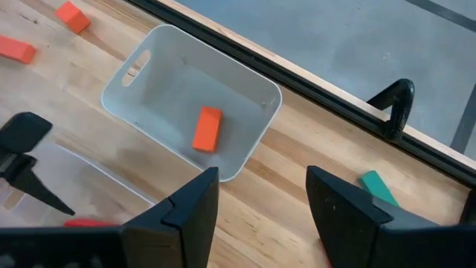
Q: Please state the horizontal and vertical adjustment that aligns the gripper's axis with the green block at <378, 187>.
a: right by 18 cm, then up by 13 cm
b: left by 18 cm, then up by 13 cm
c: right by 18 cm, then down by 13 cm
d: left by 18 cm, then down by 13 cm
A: c
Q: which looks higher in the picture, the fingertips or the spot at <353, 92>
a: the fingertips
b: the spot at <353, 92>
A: b
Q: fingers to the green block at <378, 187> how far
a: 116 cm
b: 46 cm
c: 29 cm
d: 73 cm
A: c
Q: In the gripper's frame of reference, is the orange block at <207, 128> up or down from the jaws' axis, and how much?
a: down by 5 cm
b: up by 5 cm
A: a
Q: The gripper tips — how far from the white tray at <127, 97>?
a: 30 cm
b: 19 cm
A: a
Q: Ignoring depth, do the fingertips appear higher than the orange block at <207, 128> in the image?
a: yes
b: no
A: b
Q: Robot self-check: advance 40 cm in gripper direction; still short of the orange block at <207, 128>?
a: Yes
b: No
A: b
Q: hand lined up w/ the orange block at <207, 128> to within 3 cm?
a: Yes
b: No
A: b
